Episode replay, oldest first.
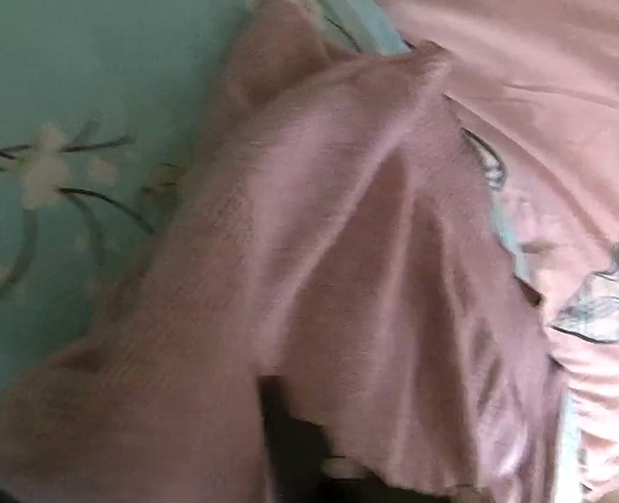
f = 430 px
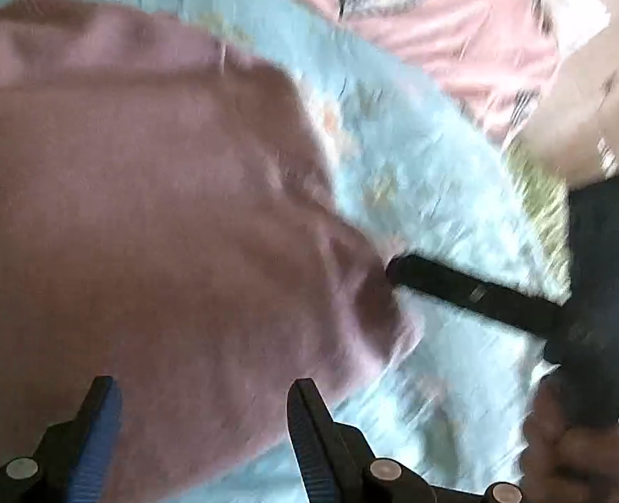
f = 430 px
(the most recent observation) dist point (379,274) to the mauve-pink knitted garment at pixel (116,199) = 5.9 inches.
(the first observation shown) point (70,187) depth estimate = 4.2 inches.
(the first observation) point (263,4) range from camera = 7.6 inches.
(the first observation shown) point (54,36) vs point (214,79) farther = Point (214,79).
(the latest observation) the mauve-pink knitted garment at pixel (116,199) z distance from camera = 7.1 inches.
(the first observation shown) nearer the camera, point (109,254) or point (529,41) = Point (109,254).
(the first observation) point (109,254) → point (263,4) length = 6.1 inches.
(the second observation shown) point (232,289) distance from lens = 7.6 inches.
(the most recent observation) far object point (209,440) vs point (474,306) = Point (474,306).
